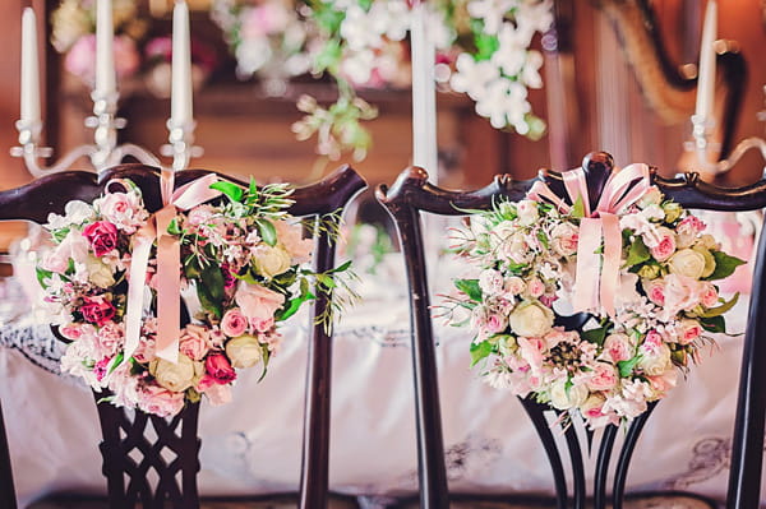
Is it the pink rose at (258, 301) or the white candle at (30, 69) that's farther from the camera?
The white candle is further away.
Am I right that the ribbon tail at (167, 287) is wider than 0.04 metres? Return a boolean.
false
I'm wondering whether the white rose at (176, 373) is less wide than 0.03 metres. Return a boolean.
false
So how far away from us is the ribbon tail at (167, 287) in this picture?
The depth is 1.51 metres.
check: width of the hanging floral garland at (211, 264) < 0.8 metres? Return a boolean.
true
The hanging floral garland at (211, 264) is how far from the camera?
Depth: 1.54 metres.
